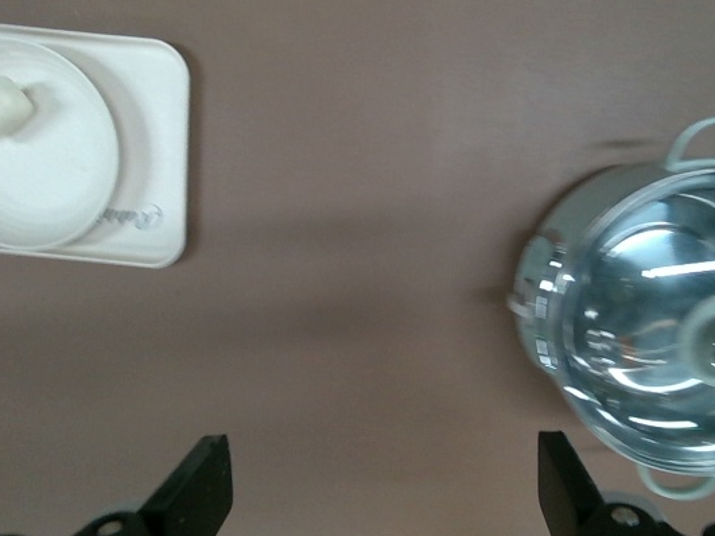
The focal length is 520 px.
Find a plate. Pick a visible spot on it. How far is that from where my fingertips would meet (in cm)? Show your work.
Where the fingertips would meet: pixel (385, 442), depth ≈ 16.4 cm
Plate: pixel (53, 170), depth ≈ 51.4 cm
Ahead = object depth - fingertip depth = 51.4 - 16.4 = 35.0 cm
Right of the fingertips ≈ -35.4 cm
Down from the fingertips ≈ -14.2 cm
Straight-line distance = √(ahead² + right² + down²) = √(35.0² + (-35.4)² + (-14.2)²) = 51.8 cm
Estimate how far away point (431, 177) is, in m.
0.51
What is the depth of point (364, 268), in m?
0.52
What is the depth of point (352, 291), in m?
0.53
